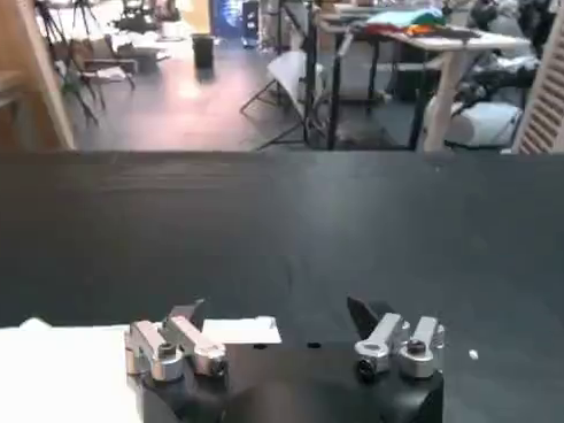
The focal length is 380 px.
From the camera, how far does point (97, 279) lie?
0.983 ft

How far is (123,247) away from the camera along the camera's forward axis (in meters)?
0.337

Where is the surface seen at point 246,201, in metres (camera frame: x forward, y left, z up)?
(0.409, 0.040, 0.011)

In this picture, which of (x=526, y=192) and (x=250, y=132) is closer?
(x=526, y=192)

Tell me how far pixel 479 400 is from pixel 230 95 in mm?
3992

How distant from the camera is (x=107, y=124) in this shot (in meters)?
3.169

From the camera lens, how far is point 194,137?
2.958m

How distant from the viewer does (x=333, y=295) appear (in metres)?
0.287

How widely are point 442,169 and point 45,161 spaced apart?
20.95 inches

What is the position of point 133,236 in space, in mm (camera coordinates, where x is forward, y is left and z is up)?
(353, 143, -24)

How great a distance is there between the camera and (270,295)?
0.938 ft

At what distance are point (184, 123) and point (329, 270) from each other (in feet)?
10.289

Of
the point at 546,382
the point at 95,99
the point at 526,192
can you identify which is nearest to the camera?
the point at 546,382

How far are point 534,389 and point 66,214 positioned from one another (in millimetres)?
424

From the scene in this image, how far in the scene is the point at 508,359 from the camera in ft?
0.791

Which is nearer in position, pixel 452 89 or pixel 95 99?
pixel 452 89

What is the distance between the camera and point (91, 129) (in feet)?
10.031

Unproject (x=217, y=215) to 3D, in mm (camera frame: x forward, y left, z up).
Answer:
(383, 67, -4)

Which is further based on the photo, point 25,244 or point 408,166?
point 408,166

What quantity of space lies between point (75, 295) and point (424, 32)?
1555mm

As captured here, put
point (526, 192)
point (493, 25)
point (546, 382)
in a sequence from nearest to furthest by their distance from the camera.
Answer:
1. point (546, 382)
2. point (526, 192)
3. point (493, 25)

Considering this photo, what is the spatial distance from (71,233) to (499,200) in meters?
0.443

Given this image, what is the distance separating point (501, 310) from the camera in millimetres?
275
